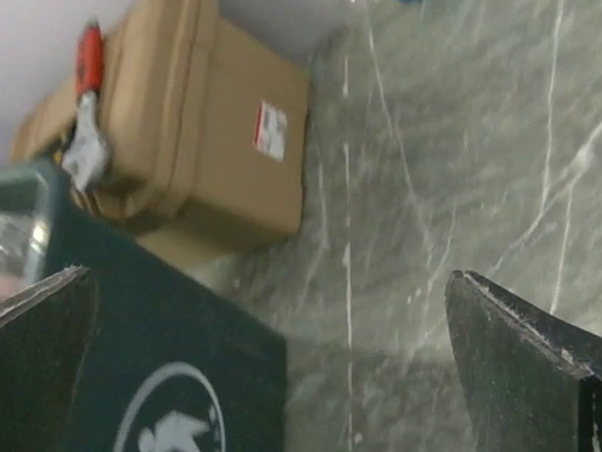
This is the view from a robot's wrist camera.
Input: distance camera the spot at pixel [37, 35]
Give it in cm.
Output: 75.4 centimetres
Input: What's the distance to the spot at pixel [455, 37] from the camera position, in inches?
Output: 22.0 inches
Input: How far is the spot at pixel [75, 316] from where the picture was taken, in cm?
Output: 13.9 centimetres
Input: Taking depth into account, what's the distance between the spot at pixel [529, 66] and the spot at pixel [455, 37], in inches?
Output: 3.8 inches
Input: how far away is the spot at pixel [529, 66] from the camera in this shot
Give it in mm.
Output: 486 millimetres
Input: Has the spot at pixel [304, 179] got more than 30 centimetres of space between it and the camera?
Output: yes
